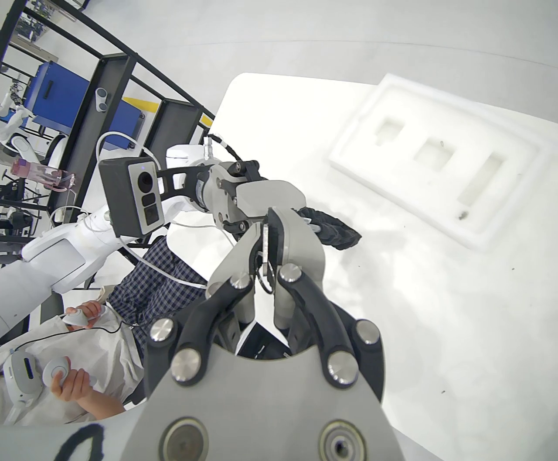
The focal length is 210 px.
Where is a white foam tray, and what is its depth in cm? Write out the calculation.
Position in the image: (460, 165)
Edge pixels: (407, 210), (472, 101)
Apparent span = √((472 - 407)² + (210 - 101)²) = 127 px
Physical span ≈ 22.1 cm
Distance = focal length × physical span / apparent span = 210 × 22.1 / 127 = 36.5 cm
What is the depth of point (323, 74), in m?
1.218
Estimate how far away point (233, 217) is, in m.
0.219
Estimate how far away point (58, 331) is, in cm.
61.3
